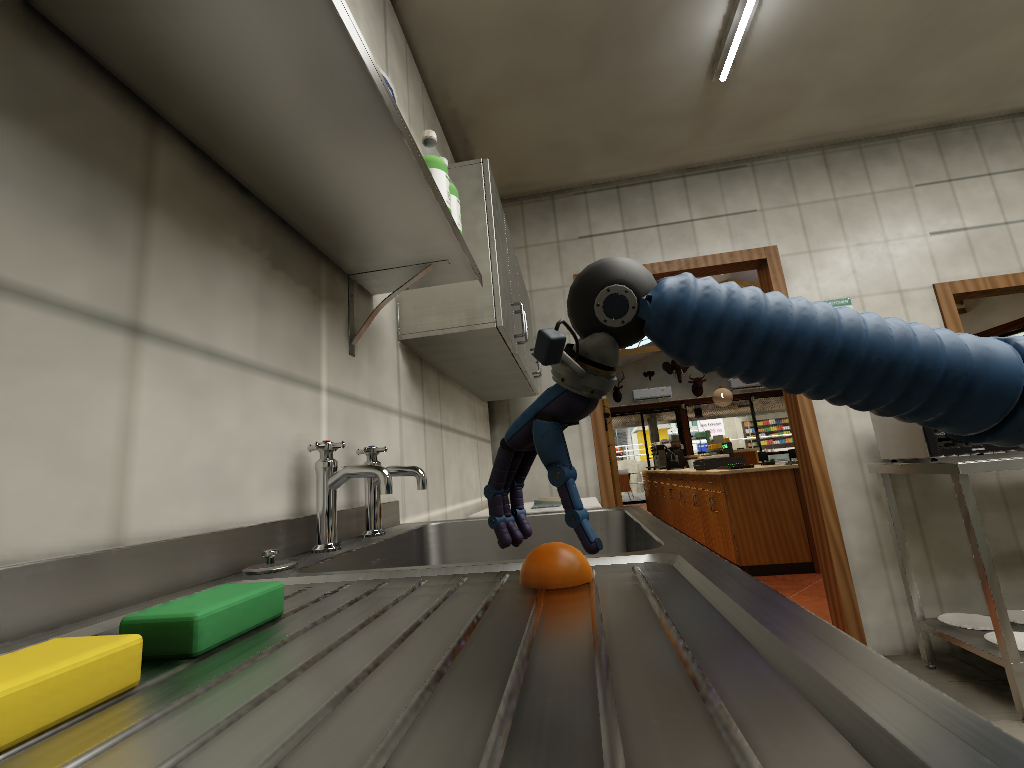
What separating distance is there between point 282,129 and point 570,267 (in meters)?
2.259

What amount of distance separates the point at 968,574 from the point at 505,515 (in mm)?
2874

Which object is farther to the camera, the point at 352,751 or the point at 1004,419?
the point at 1004,419

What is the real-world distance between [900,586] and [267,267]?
2.972 metres

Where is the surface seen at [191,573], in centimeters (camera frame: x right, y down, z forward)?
(-38.7, 22.9, 54.2)

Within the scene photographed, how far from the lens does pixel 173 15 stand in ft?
1.543

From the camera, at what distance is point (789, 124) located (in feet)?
8.101

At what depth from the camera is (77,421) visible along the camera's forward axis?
450 mm

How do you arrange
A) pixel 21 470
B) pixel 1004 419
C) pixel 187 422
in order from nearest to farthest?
pixel 1004 419 < pixel 21 470 < pixel 187 422

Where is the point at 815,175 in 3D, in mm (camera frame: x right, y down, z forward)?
(1784, -1226, 2638)

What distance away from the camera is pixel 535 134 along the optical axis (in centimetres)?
237.6

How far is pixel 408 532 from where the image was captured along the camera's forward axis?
99.8 cm

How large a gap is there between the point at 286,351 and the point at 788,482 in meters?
4.204

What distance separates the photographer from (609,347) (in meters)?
0.400

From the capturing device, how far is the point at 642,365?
12337mm

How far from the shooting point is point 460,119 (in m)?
2.233

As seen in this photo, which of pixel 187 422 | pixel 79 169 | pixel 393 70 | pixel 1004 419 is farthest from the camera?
pixel 393 70

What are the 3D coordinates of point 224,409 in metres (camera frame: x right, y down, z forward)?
(-0.411, 0.036, 0.642)

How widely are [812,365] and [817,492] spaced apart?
241.5 centimetres

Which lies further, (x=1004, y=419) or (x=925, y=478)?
(x=925, y=478)

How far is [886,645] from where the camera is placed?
7.083 ft

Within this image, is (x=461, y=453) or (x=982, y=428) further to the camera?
(x=461, y=453)

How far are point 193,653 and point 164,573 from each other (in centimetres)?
28.0
